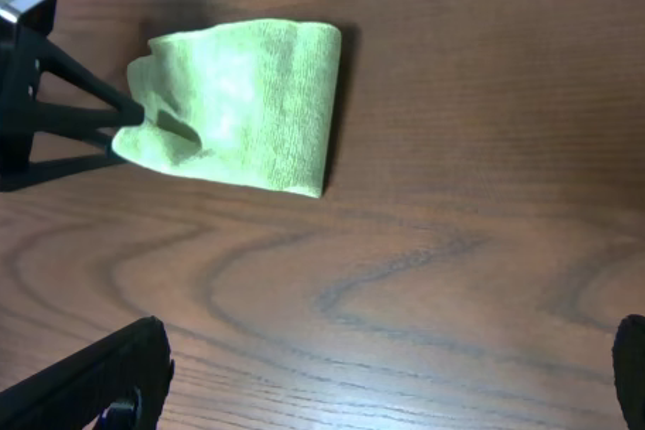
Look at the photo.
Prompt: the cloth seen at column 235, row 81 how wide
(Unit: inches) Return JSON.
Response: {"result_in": 4.2}

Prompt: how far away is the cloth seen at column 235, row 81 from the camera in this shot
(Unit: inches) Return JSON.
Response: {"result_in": 11.9}

